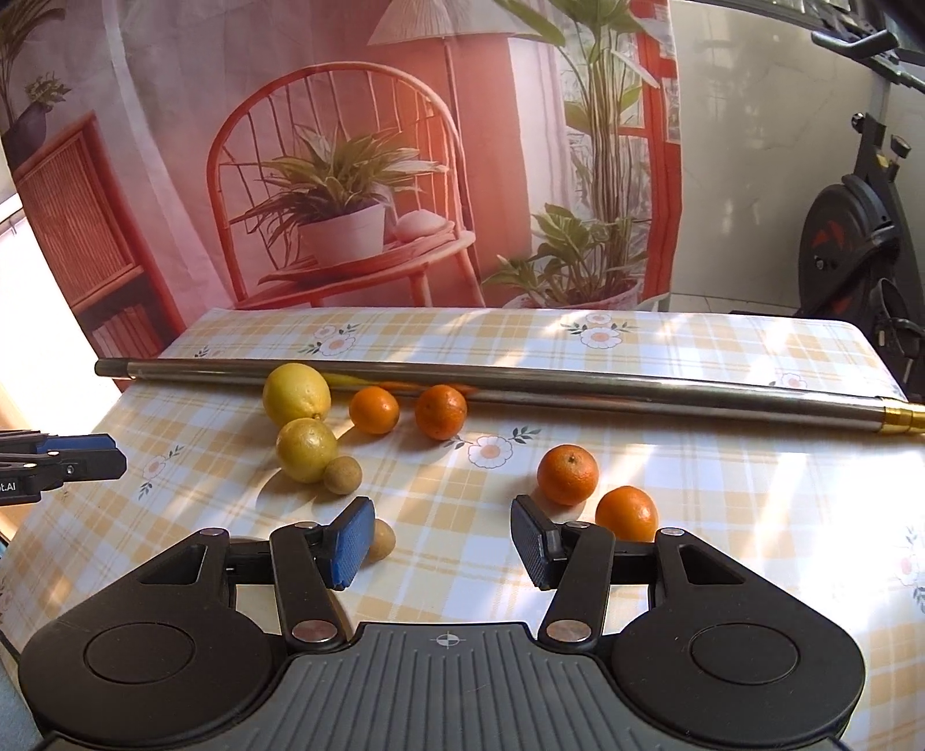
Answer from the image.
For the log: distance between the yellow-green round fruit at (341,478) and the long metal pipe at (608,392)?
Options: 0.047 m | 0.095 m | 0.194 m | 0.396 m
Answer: 0.194 m
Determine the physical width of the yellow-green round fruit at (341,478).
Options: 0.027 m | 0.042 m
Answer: 0.027 m
